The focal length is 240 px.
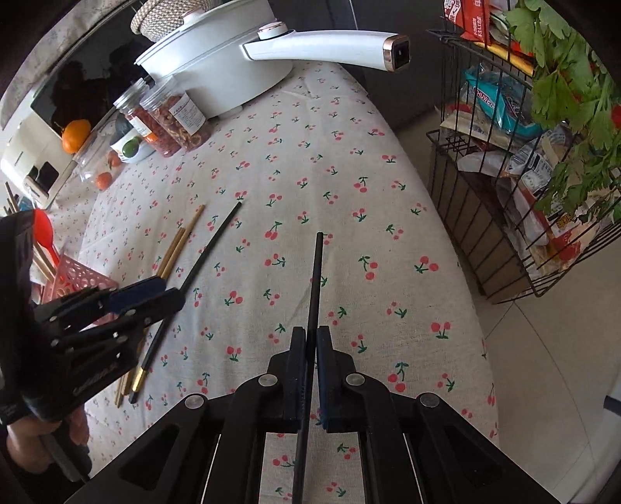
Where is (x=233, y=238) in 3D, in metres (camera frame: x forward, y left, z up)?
(0.210, 0.072, 0.032)

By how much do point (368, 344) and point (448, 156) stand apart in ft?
1.06

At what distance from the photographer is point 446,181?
13.26 inches

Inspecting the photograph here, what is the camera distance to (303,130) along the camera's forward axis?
0.24m

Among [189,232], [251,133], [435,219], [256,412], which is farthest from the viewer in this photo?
[251,133]

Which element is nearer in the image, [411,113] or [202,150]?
[202,150]

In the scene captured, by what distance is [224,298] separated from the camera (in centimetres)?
19.1

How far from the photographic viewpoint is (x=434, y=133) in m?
0.32

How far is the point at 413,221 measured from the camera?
6.53 inches

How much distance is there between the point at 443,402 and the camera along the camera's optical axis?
6.6 cm

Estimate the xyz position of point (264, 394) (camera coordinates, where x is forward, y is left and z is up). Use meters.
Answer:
(0.073, 0.016, -0.041)

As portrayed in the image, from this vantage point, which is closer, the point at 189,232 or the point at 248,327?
the point at 248,327

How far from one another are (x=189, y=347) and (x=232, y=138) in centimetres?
26.2

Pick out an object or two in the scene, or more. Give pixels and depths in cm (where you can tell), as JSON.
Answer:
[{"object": "wooden chopsticks", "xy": [182, 240], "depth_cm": 22.6}, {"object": "wire rack", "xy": [504, 193]}]

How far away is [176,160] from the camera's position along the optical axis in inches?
11.67

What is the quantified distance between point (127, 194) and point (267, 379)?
43.2 cm

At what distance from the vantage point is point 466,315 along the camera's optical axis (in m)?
0.14

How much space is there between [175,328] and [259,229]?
12.3cm
